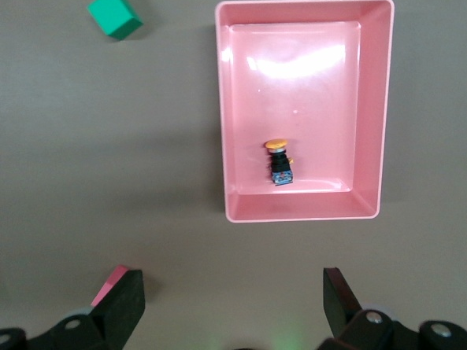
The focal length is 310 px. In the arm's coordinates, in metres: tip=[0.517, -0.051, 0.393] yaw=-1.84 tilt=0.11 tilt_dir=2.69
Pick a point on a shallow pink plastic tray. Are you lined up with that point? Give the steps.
Shallow pink plastic tray: pixel (303, 63)
Going straight down, the gripper lands at: (250, 145)
Gap right in the image ~ 0.093 m
Gap up in the image ~ 0.141 m
Image right, in the arm's axes = (cos(yaw), sin(yaw)) = (cos(-1.84), sin(-1.84)) = (-0.266, -0.964)
Image up, in the arm's axes = (-sin(yaw), cos(yaw)) = (0.964, -0.266)
Move = gap right * image right + gap up * image up = 0.093 * (-0.266, -0.964) + 0.141 * (0.964, -0.266) = (0.111, -0.127) m
Goal = tip + move = (0.517, -0.051) + (0.111, -0.127) = (0.628, -0.178) m
Length of the move = sqrt(0.111**2 + (-0.127)**2) = 0.169 m
Lined up (within 0.02 m)? 0.169 >= 0.02, so no
